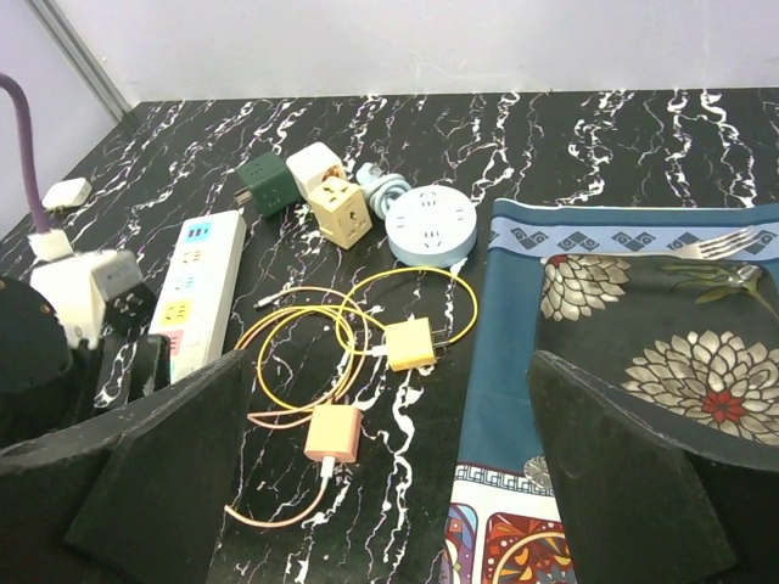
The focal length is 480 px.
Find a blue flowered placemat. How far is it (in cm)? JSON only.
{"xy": [584, 268], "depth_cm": 45.9}
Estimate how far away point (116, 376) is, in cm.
52.2
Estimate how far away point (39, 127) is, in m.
0.82
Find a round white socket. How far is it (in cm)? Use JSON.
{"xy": [429, 223], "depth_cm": 52.3}
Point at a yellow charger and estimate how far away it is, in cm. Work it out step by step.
Position in the image: (410, 344)
Edges: (386, 349), (433, 340)
Span in pixels = √((433 - 386)² + (349 - 340)²) = 48 px
Physical span ≈ 4.4 cm
Distance = focal length × physical span / span in pixels = 480 × 4.4 / 48 = 44.0 cm
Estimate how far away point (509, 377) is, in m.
0.42
